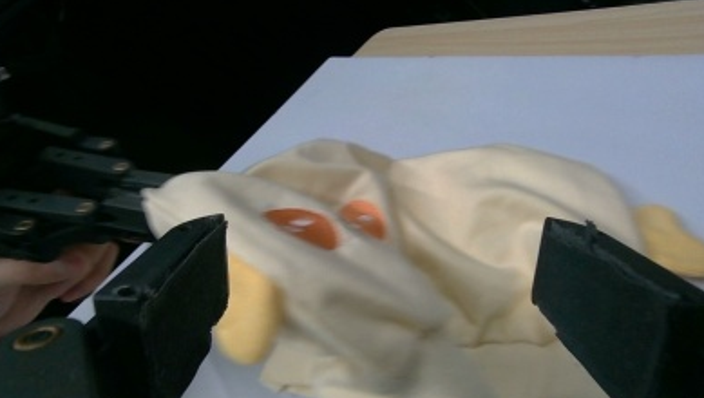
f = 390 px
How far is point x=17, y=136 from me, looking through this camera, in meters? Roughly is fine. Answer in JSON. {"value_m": 0.18}
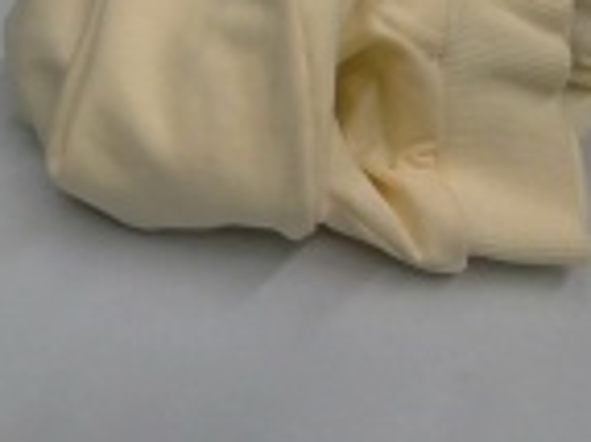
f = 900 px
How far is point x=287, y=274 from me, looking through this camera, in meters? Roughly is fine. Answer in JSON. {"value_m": 0.25}
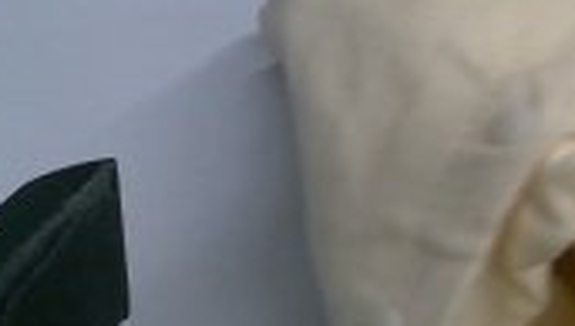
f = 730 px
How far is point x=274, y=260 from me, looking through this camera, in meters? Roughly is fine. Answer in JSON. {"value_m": 0.22}
